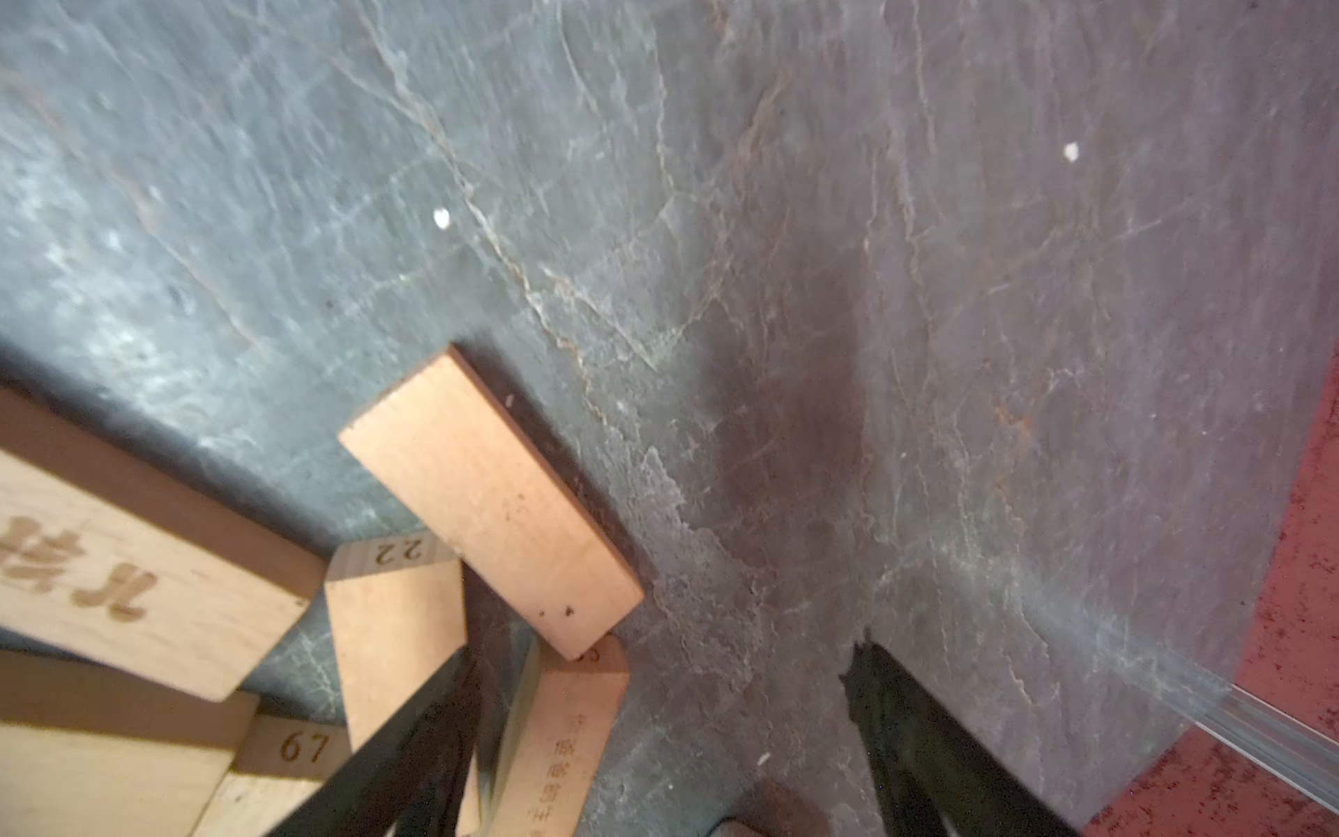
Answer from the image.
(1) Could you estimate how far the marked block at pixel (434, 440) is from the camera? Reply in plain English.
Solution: That's 9.3 cm.
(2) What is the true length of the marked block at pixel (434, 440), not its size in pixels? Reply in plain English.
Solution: Maybe 7.5 cm.
